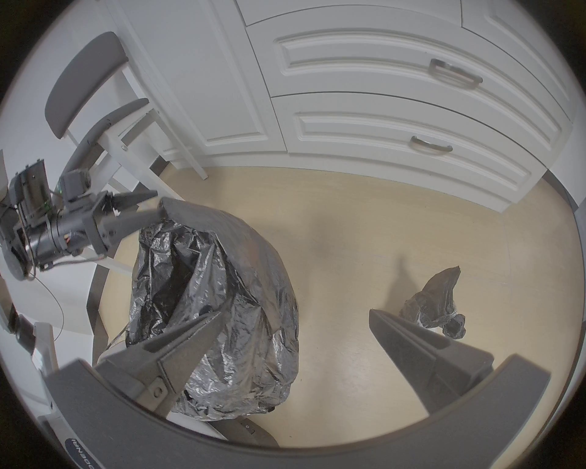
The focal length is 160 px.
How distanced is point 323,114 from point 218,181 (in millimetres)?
506

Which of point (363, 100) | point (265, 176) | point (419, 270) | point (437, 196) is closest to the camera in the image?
point (363, 100)

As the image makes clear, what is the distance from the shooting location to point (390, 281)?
0.33m

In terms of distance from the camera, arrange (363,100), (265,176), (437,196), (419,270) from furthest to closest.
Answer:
(265,176) → (437,196) → (419,270) → (363,100)

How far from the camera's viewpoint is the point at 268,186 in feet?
1.78

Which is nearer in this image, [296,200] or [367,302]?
[367,302]

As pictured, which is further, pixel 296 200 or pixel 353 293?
pixel 296 200

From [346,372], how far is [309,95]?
0.62m

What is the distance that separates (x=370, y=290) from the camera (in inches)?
13.13

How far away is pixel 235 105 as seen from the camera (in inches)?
14.00

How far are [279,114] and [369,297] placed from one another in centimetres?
50.8

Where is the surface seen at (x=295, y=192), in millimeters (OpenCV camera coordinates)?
(8, -137, 503)

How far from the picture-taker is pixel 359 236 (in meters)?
0.40

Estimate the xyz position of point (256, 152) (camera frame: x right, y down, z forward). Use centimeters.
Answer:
(-13.4, -29.7, 53.0)

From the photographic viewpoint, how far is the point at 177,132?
0.50 meters

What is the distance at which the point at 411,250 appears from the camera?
34.6cm

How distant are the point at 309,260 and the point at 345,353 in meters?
0.23

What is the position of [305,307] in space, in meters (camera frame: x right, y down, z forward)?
(0.028, 0.171, 0.353)

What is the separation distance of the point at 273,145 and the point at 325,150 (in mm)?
165

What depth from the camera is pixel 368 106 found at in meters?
0.27

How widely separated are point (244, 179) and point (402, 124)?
545mm

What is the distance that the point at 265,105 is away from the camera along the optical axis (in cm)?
34.2

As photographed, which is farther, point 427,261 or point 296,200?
point 296,200
